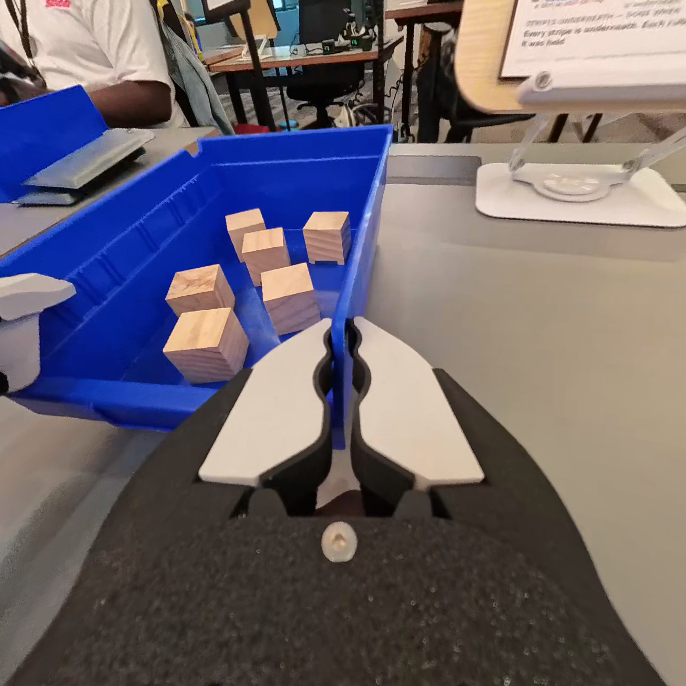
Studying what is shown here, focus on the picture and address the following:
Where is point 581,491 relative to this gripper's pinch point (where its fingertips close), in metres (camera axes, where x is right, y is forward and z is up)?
(0.139, 0.023, -0.095)

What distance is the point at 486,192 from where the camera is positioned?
0.399 m

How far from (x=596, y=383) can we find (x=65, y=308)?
1.228 feet

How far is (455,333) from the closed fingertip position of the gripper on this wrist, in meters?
0.145

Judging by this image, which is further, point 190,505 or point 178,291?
point 178,291

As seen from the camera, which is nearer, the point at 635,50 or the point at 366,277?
the point at 366,277

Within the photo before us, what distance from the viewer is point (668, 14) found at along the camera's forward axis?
0.723 feet

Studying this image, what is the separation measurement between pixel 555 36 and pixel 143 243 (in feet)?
1.284

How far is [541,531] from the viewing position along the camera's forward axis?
5.4cm

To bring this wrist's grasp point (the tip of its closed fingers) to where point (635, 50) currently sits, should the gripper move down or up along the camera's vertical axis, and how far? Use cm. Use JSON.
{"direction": "up", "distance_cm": 22.5}

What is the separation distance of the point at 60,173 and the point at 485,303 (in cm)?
63.4

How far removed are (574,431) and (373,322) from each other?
16.5cm

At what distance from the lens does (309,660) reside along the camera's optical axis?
0.038m

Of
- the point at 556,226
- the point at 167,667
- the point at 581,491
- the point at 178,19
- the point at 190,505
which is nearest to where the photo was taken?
the point at 167,667

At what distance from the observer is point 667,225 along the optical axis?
31.3cm

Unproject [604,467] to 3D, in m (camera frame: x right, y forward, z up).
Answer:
(0.157, 0.173, -0.075)

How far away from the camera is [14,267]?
0.169m

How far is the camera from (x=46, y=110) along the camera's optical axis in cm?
49.9

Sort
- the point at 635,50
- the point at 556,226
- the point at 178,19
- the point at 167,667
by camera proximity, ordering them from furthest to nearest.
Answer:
the point at 178,19 → the point at 556,226 → the point at 635,50 → the point at 167,667

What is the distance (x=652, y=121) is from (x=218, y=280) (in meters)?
3.797

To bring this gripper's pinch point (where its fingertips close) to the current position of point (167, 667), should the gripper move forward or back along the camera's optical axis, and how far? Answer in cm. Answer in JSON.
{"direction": "back", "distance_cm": 10.6}

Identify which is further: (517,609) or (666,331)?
(666,331)

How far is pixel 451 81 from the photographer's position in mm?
1403

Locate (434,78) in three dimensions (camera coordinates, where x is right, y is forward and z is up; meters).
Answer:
(0.475, 1.493, 1.375)

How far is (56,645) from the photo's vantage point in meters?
0.041

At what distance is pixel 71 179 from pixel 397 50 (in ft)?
11.352

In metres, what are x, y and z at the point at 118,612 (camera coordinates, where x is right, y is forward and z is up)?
(-0.032, 0.042, -0.039)
